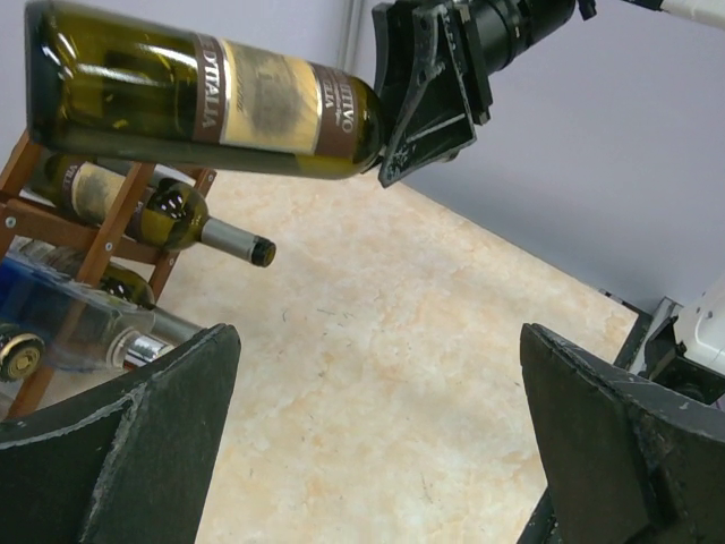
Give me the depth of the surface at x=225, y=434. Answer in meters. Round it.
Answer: approx. 0.50 meters
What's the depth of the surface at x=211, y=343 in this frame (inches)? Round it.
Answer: approx. 5 inches
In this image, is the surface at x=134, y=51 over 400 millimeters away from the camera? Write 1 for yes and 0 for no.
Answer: 0
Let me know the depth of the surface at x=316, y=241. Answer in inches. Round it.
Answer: approx. 30 inches
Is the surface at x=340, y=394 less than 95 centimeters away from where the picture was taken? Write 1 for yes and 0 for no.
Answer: 1
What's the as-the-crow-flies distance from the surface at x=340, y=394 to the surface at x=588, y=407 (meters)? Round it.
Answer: approx. 0.48 meters
